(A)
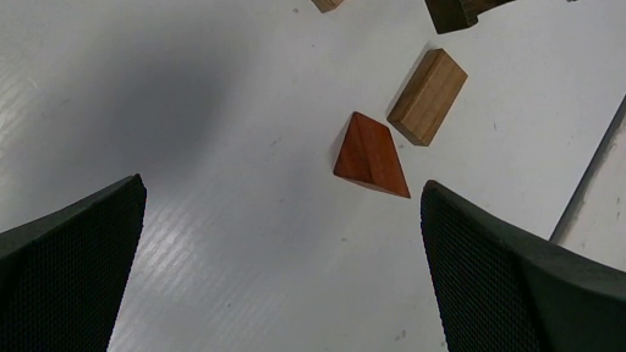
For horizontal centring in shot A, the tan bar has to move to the left.
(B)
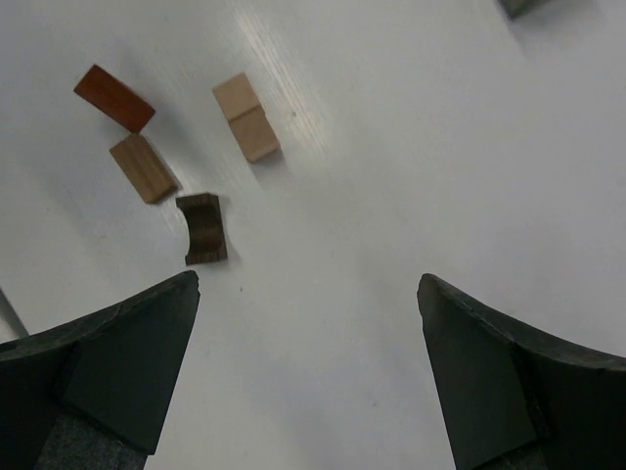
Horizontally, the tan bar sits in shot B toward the left.
